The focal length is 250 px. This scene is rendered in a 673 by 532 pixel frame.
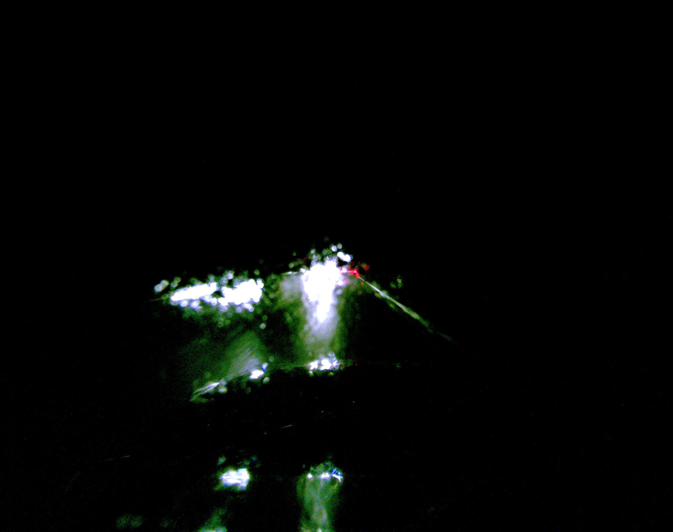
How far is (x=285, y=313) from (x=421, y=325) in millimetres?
4124

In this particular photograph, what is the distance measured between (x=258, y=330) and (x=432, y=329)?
418cm

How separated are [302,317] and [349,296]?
547 cm

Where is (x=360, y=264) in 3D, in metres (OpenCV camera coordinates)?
(2.12, -0.01, 27.31)

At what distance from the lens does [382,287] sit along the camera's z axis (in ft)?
50.7

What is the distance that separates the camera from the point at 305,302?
10.6 metres

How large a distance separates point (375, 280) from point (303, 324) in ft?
48.5

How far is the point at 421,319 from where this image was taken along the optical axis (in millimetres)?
6854

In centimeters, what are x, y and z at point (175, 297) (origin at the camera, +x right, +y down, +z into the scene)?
(-652, 127, 992)

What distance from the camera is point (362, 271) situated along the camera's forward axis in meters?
27.4

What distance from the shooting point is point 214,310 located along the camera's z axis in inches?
309

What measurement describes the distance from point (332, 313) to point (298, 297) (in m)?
4.84

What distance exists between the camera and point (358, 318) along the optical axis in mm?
7248

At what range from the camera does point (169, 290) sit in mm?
9843

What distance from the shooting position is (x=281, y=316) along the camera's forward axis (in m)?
7.77

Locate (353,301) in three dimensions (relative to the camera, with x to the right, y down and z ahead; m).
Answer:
(0.53, 1.57, 10.78)

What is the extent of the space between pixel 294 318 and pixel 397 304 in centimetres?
435

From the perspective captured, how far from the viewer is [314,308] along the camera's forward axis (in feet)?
30.7
